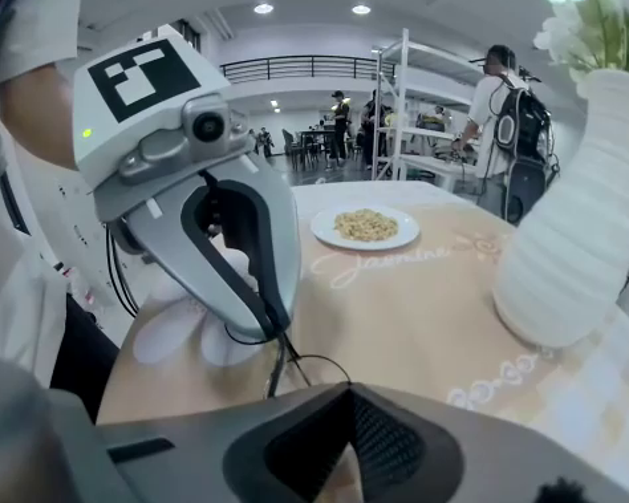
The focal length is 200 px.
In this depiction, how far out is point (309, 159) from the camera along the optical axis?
3.976 metres

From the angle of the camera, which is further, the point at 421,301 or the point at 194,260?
the point at 421,301

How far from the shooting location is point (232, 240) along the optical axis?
15.8 centimetres

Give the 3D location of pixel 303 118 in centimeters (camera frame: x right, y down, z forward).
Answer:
(-34.4, -301.5, 428.0)

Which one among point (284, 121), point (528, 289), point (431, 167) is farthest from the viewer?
point (284, 121)

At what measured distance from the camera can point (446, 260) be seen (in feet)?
0.662

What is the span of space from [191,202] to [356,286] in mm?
145

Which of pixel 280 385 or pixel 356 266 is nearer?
pixel 280 385

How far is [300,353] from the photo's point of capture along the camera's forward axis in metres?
0.129

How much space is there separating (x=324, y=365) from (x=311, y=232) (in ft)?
0.653

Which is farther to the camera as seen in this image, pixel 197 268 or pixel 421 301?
pixel 421 301

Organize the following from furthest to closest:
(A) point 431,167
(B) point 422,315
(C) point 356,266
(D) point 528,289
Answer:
1. (A) point 431,167
2. (C) point 356,266
3. (B) point 422,315
4. (D) point 528,289

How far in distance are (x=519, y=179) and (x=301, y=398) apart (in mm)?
1373

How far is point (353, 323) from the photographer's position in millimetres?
146

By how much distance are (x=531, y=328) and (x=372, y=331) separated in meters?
0.124

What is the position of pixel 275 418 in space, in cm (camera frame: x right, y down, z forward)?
(-1.7, 5.9, 5.7)

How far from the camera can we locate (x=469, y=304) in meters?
0.141

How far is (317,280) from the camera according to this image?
0.196 m

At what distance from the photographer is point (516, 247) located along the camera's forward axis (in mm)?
105

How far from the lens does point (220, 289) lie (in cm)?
9.7

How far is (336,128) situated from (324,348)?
440.7 centimetres

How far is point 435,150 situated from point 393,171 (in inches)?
36.89

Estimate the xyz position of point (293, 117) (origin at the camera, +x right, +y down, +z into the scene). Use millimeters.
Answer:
(-553, -3048, 4284)
